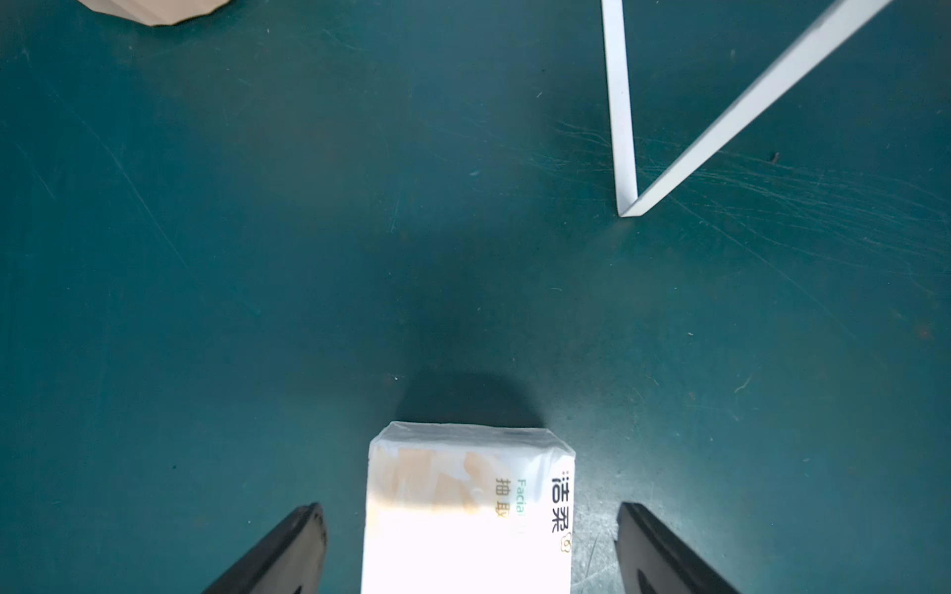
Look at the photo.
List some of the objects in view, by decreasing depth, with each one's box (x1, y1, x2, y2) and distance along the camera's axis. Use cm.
1. white facial tissue pack: [362, 422, 575, 594]; 13.3 cm
2. white metal frame: [602, 0, 892, 217]; 6.1 cm

